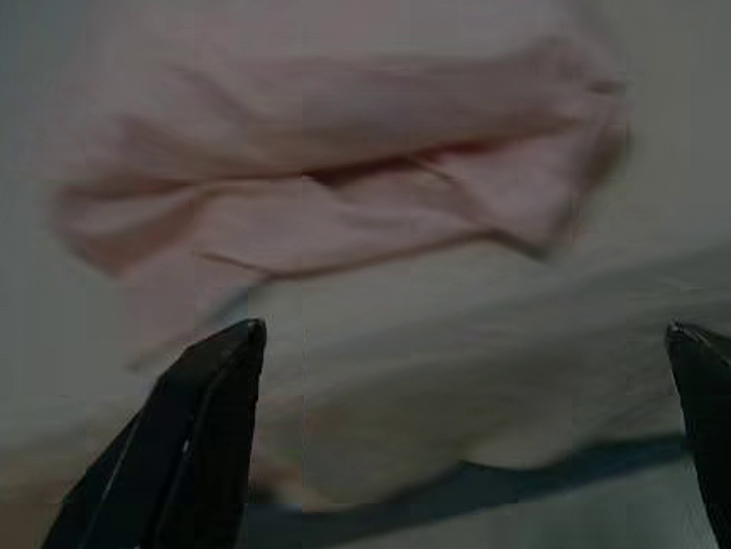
### i need the depth for the spot at 497,365
18.3 inches.

### What distance is the pillow at pixel 343,142 from the camera at?
16.9 inches.

### Distance of the spot at 303,232 from the lens?
17.6 inches.

### Depth ordering question: the spot at 345,7 in front of the spot at 351,416 relative to the camera? (yes/no)
Yes.

### If you stretched a string from the pillow at pixel 343,142 straight to the spot at 292,70, how long would it be?
2.2 inches.

